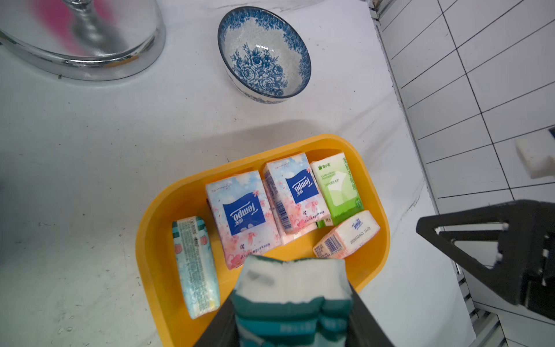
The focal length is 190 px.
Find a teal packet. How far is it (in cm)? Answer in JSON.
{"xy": [288, 270], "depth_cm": 7.7}
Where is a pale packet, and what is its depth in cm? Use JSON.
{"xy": [195, 267], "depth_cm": 15.6}
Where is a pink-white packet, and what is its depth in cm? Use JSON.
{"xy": [345, 237], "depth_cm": 19.8}
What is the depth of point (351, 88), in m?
0.360
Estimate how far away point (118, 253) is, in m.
0.179
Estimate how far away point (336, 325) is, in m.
0.070
